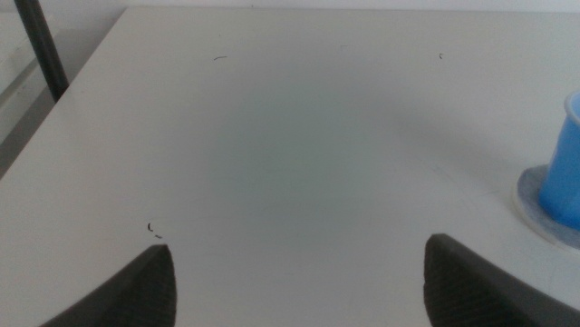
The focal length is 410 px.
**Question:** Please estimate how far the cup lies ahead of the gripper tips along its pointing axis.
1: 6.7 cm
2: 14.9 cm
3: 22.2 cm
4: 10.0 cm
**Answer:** 2: 14.9 cm

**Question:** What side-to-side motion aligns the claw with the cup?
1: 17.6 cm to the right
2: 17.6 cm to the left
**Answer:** 1: 17.6 cm to the right

